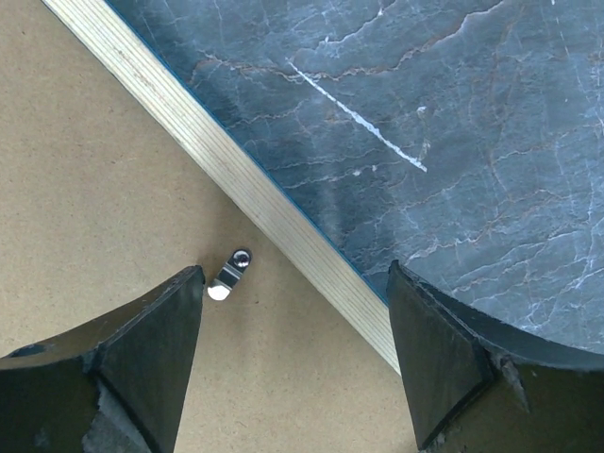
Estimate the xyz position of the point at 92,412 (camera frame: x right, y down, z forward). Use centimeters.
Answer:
(-3.5, 3.2, 6.8)

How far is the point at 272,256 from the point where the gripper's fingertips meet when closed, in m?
0.012

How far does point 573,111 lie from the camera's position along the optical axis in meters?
0.163

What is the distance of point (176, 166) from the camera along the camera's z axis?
149 mm

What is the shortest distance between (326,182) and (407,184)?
33mm

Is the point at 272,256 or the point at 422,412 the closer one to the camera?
the point at 422,412

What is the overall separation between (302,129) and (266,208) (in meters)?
0.034

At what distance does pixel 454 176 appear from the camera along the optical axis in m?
0.164

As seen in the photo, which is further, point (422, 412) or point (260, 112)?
point (260, 112)

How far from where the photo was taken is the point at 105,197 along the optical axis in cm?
14.8

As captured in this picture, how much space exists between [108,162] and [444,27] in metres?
0.136

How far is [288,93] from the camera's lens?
15.5 centimetres

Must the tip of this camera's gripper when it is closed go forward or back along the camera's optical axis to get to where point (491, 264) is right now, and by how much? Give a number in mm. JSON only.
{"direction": "forward", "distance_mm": 22}

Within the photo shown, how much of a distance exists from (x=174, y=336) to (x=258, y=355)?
5.7 centimetres

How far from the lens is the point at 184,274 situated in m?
0.132

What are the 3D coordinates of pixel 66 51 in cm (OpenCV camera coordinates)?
(-8.4, -6.3, 14.5)

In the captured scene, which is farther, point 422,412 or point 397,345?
point 397,345

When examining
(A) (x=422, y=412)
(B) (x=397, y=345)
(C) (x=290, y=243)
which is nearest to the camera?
(A) (x=422, y=412)

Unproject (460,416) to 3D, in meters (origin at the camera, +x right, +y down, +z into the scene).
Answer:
(0.032, 0.038, 0.082)

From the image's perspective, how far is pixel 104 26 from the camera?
135 mm

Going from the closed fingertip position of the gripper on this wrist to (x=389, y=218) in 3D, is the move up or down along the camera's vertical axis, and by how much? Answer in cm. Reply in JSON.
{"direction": "up", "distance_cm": 2.1}

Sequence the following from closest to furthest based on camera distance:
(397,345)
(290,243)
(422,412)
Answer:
(422,412) → (397,345) → (290,243)

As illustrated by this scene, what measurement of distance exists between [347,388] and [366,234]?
0.063 metres

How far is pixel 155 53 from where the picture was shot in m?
0.147

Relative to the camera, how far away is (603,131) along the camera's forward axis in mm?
165

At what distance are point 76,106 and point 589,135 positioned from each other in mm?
199

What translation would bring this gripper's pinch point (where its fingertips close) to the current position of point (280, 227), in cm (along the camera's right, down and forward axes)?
(-0.5, -1.7, 0.1)
